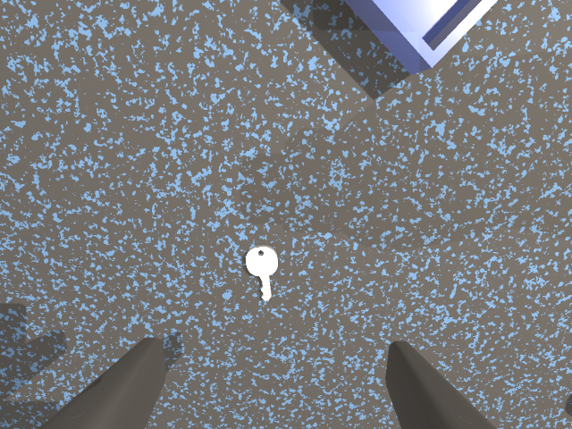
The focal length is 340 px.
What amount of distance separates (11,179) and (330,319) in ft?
0.76

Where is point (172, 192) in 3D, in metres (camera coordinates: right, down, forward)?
(-0.074, -0.014, 0.219)

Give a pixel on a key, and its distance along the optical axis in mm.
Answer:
(263, 266), 230 mm

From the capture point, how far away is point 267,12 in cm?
19.0

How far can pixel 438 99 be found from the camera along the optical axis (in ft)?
0.67

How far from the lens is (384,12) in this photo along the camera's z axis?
0.16 m

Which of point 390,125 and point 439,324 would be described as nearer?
point 390,125

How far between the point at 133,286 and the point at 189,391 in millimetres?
97

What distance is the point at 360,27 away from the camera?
0.632 feet

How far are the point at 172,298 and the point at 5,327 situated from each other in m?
0.13

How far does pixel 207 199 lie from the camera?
8.68 inches

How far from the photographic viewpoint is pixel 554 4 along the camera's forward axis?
0.623 ft

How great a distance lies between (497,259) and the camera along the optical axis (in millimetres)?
233

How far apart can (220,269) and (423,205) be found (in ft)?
0.47

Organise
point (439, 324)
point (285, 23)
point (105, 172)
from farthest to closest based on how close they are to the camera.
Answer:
point (439, 324)
point (105, 172)
point (285, 23)

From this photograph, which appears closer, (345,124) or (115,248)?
(345,124)

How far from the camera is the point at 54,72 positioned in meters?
0.20

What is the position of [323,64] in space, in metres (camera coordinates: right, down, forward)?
(0.022, -0.088, 0.198)
